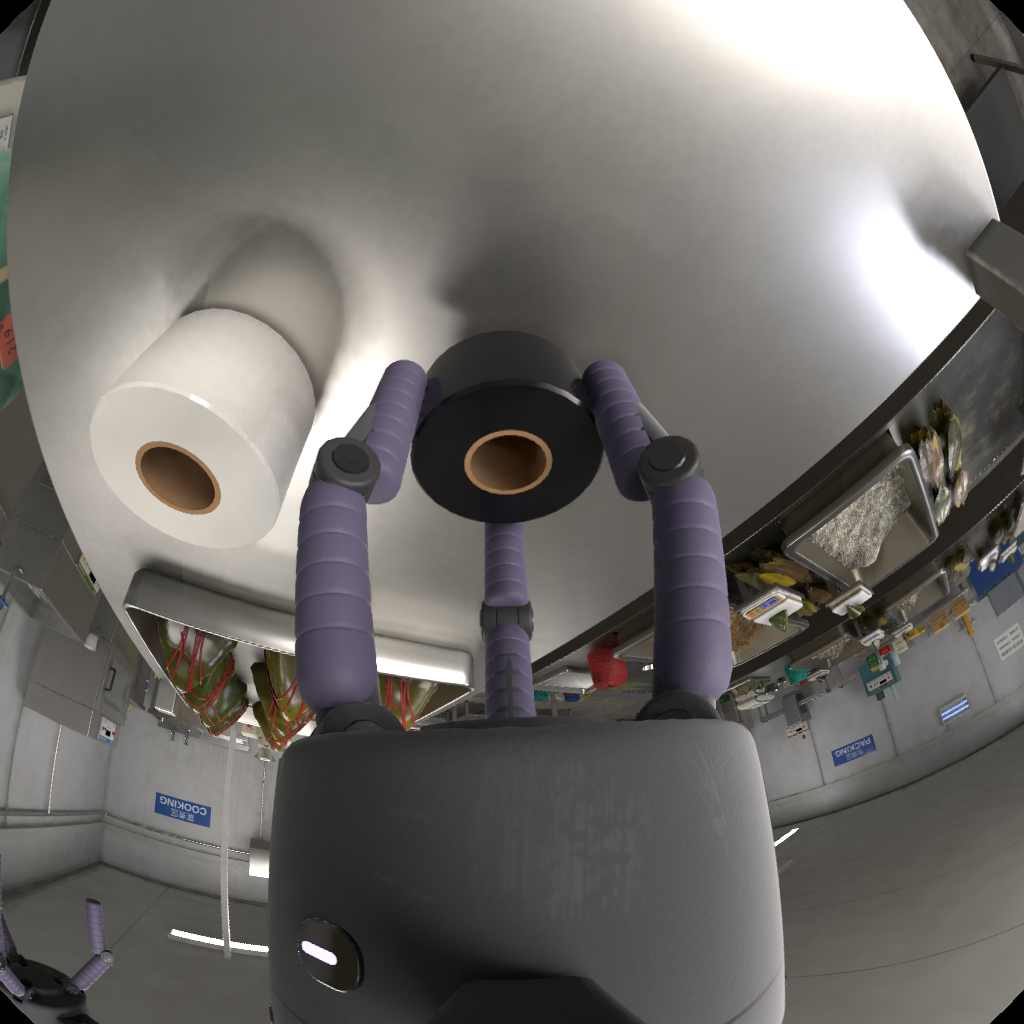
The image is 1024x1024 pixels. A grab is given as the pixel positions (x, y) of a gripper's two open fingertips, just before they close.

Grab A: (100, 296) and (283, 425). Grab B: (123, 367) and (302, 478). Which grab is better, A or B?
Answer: B

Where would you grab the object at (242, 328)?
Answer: [[125, 359], [298, 482]]

